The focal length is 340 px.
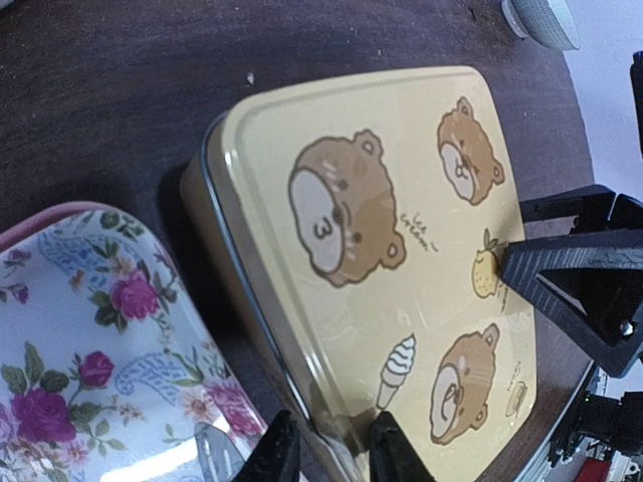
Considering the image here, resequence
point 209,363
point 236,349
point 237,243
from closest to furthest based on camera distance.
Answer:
point 237,243, point 209,363, point 236,349

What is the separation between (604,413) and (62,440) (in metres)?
0.580

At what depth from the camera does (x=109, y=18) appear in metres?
0.096

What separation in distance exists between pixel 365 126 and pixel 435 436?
0.361 feet

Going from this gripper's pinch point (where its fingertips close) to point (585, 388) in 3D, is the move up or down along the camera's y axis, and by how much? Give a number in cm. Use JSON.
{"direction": "down", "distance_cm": 16.0}

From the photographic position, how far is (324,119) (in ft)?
0.267

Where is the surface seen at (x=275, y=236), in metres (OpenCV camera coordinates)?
(-0.012, -0.003, 0.075)

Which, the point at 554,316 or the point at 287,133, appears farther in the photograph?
the point at 554,316

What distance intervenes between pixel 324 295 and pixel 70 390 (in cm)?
9.7

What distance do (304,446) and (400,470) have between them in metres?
0.100

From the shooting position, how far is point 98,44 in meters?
0.095

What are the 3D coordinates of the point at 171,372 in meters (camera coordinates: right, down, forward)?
(-0.058, 0.044, 0.109)

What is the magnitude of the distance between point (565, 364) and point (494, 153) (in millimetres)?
359

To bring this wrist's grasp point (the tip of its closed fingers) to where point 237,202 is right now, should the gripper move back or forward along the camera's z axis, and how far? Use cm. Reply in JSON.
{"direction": "back", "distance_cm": 2.2}

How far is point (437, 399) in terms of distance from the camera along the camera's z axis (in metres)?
0.108

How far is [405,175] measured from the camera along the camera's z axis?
0.096 metres

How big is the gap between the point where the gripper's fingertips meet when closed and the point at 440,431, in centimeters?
4.7

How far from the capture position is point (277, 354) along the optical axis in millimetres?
83

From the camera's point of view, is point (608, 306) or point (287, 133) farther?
point (608, 306)

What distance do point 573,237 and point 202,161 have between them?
13.0 centimetres

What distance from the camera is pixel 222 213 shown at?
0.075m

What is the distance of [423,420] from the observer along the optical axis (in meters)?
0.105

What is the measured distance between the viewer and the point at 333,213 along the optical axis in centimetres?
8.3

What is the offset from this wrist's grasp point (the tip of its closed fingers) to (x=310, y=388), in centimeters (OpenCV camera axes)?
(-0.6, -1.7, -1.0)

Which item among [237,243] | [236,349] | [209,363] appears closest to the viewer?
[237,243]

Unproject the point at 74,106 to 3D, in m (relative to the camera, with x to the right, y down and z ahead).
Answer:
(-0.095, -0.053, 0.093)

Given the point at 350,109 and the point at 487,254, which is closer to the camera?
the point at 350,109
